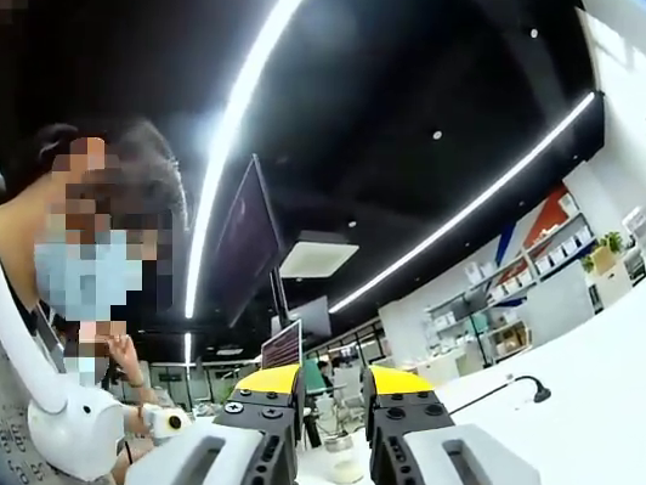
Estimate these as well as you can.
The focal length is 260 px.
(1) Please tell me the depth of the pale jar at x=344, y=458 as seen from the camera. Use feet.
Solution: 1.0
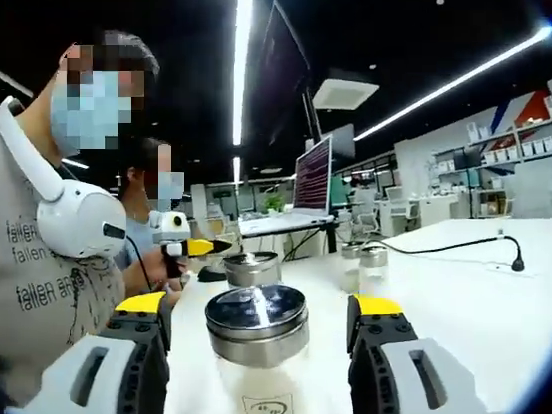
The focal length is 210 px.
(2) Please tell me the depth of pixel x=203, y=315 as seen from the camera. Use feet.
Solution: 1.0
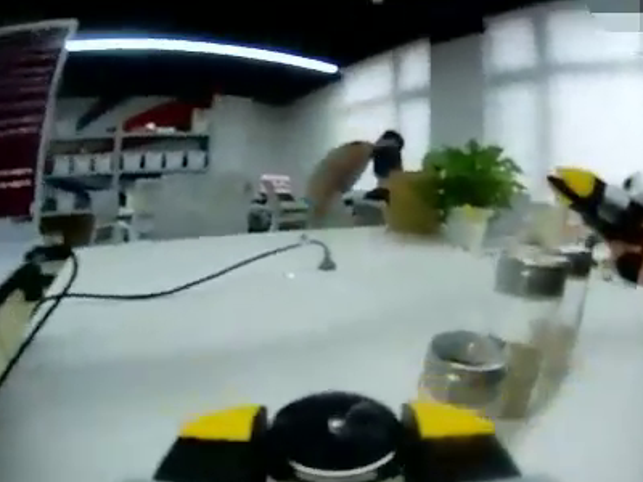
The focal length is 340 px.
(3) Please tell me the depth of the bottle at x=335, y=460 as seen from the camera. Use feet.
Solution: 0.3
